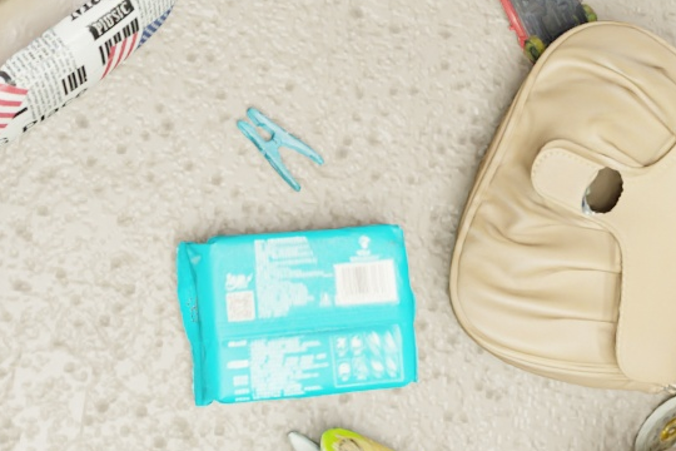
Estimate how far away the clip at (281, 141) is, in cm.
67.3
